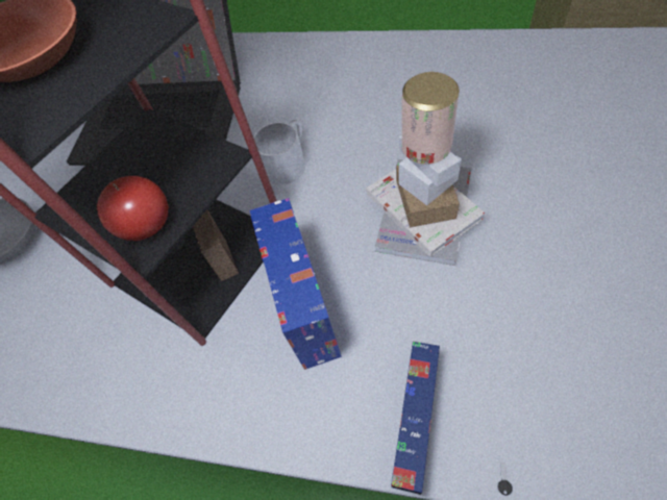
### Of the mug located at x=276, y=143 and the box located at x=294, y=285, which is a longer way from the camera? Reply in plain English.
Between the mug located at x=276, y=143 and the box located at x=294, y=285, the one lying at greater depth is the mug.

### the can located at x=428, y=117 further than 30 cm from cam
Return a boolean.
True

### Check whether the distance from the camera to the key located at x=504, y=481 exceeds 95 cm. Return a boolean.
False

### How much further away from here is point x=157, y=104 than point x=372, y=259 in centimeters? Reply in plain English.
The camera's distance to point x=157, y=104 is greater than its distance to point x=372, y=259 by 26 cm.

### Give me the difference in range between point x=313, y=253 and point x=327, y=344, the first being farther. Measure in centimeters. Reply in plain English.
Compared with point x=327, y=344, point x=313, y=253 is farther from the lens by 17 cm.

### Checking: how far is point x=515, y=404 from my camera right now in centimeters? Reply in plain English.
In this image, the depth of point x=515, y=404 is roughly 65 cm.

